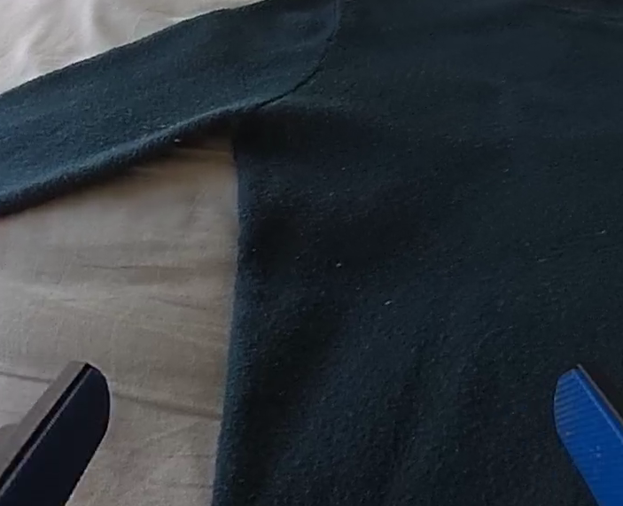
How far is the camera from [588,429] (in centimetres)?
9.2

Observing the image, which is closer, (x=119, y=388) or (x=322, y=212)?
(x=119, y=388)

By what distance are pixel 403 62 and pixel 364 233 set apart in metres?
0.141

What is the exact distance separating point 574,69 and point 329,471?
0.952 ft

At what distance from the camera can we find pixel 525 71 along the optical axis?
1.036 feet

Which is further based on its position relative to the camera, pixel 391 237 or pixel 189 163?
pixel 189 163

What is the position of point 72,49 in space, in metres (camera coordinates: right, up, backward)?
(-0.193, 0.158, -0.382)

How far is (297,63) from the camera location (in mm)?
329

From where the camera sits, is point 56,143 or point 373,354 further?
point 56,143

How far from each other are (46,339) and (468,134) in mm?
238

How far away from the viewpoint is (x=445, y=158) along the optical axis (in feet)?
0.897

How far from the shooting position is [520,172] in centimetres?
26.3

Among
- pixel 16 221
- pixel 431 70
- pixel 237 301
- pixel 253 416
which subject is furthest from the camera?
pixel 431 70

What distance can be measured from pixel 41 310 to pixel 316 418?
0.456ft

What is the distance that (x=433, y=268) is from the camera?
23.5 centimetres

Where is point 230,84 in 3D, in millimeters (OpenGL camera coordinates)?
(-50, 102, -320)

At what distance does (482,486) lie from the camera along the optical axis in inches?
6.89

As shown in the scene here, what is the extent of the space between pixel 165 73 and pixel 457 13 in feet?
0.709

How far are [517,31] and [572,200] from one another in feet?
0.543

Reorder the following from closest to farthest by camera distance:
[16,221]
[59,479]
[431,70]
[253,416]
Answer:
[59,479], [253,416], [16,221], [431,70]

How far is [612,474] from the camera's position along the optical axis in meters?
0.080

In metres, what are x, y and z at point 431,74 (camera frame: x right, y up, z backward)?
(0.074, 0.110, -0.319)

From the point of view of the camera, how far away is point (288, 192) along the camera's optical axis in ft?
0.869
